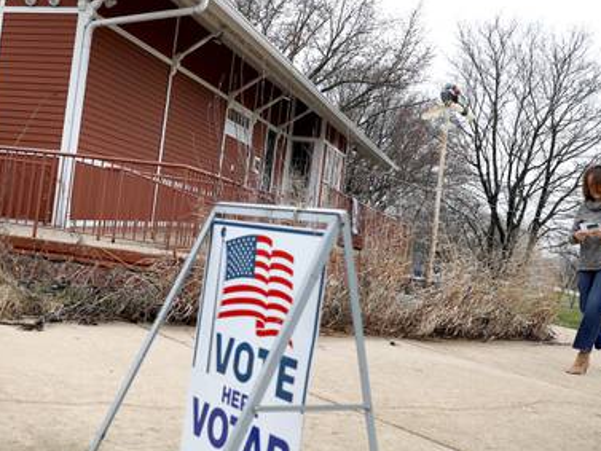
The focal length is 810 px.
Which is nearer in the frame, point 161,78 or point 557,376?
point 557,376

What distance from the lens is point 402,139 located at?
1457 inches

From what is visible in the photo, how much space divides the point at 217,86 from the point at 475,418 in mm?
12782

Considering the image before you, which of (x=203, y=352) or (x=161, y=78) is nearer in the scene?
(x=203, y=352)

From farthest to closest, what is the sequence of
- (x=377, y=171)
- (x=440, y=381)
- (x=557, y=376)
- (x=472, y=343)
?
(x=377, y=171), (x=472, y=343), (x=557, y=376), (x=440, y=381)

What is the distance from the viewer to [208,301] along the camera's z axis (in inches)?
102

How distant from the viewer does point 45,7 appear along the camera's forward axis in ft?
39.3

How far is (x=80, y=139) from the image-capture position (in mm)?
11836

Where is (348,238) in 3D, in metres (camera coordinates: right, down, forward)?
(0.14, 0.04, 2.39)

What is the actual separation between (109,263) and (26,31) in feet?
20.2

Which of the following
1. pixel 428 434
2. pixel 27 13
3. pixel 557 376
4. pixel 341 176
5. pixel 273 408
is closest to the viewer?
pixel 273 408

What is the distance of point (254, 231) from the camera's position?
2.53 metres

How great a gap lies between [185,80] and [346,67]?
20.9 metres

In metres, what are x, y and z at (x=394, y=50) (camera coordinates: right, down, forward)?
(3.95, -7.52, 35.47)

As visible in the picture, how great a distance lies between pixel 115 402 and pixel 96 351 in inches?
102

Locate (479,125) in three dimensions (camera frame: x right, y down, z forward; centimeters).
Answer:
(855, -488, 4076)

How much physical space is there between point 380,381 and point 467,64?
37.5 m

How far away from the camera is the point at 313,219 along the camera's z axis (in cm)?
248

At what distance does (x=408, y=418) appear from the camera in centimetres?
448

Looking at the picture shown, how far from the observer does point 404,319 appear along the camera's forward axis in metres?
8.54

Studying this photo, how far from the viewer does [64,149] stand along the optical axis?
11.6m

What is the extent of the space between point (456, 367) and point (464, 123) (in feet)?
111
